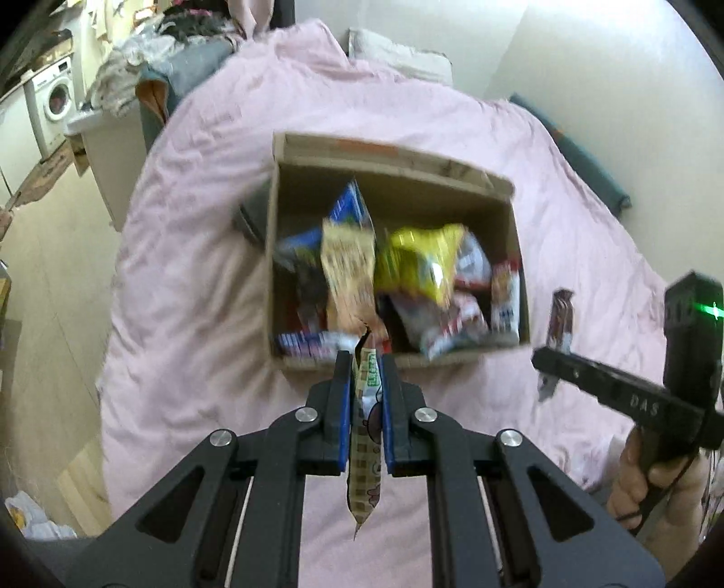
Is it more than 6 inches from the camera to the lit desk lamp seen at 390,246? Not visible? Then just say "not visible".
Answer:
not visible
For the log: distance between pixel 362,135 and pixel 574,363 in inches? No need to be exact.
Answer:
24 inches
Point to the thin checked snack packet, then give the depth in inches. Not visible? Then just say "not visible".
Answer:
364,474, 4 inches
Please tell me the depth of the pink bedspread seen at 203,271 as seen from the camera. I need it in inches. No need to be exact. Not visible? Then just say "not visible".
Answer:
12 inches
